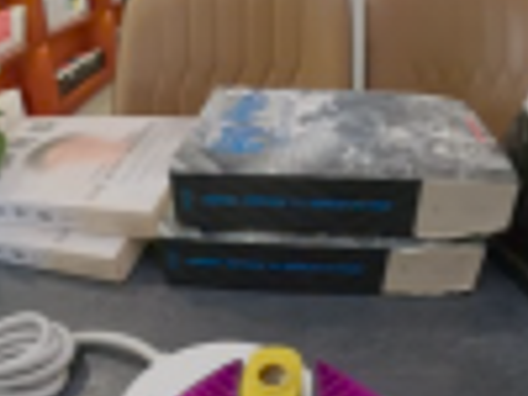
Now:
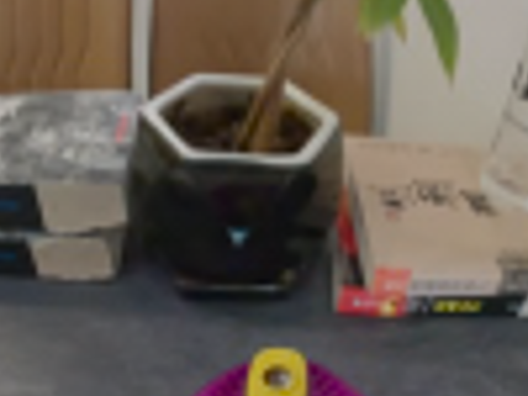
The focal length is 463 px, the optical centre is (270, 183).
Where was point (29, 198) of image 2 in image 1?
[409, 196]
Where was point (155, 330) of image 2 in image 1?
out of view
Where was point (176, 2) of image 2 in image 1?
[389, 24]
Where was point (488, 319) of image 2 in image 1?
out of view
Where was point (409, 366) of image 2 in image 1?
out of view
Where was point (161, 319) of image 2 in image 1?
out of view
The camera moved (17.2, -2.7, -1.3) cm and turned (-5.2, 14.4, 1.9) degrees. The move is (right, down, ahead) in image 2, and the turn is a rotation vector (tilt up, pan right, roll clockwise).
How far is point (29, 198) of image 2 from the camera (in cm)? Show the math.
Match in image 1: (409, 196)
Lens distortion: too large to triangulate
Estimated depth ≈ 27.5 cm
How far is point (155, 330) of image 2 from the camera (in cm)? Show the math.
Match in image 1: out of view, so can't triangulate
Estimated depth ≈ 29.0 cm
